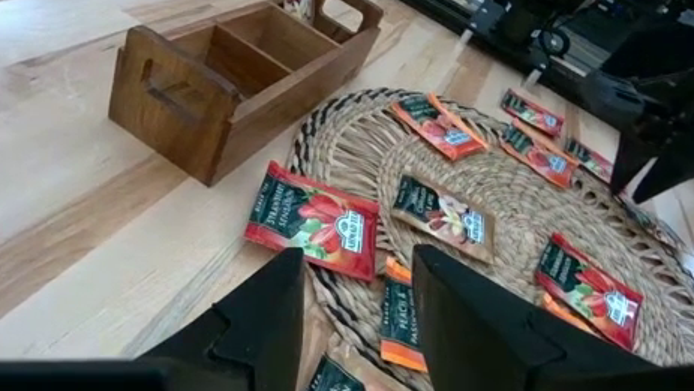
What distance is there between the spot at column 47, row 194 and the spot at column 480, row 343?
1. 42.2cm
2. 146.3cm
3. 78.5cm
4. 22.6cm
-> 4. 22.6cm
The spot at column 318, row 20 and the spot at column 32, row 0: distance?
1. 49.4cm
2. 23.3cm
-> 2. 23.3cm
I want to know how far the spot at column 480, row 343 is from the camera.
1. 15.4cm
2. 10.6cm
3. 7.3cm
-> 3. 7.3cm
